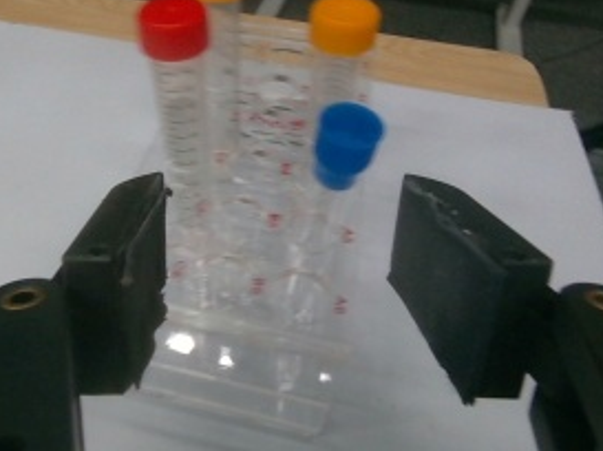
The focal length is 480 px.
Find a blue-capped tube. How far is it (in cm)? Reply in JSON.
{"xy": [345, 169], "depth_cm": 12.1}
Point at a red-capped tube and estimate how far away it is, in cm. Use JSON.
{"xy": [173, 76], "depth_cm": 14.2}
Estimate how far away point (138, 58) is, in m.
0.342
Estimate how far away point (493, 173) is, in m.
0.265
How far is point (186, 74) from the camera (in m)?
0.142
